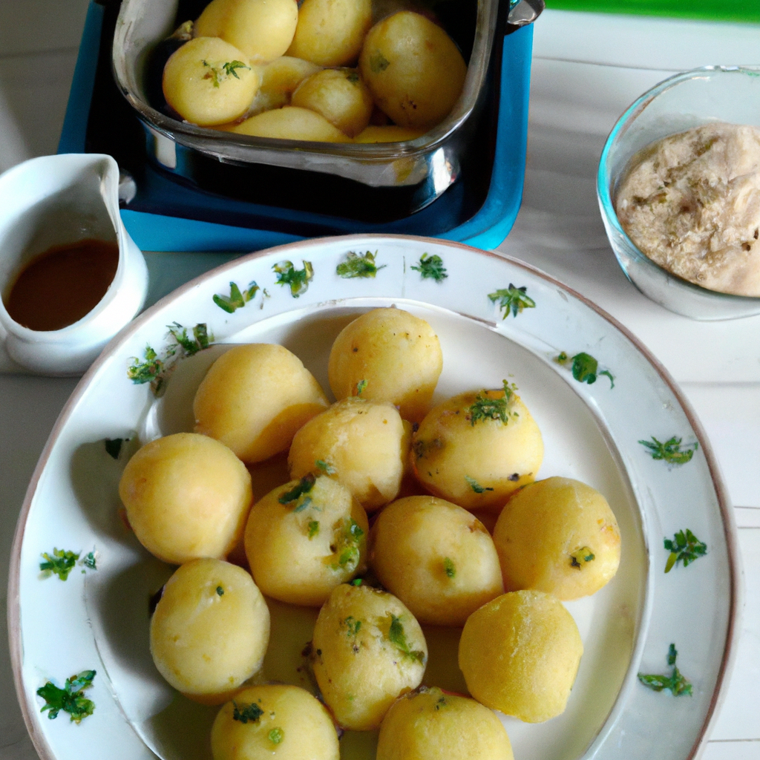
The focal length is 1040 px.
Query: How far should the jaws open to grab the boiled potato seen at (367,654)? Round it.
Result: about 0.04 m
Query: Range to the boiled potato seen at (367,654)? Round it.
Result: about 0.39 m
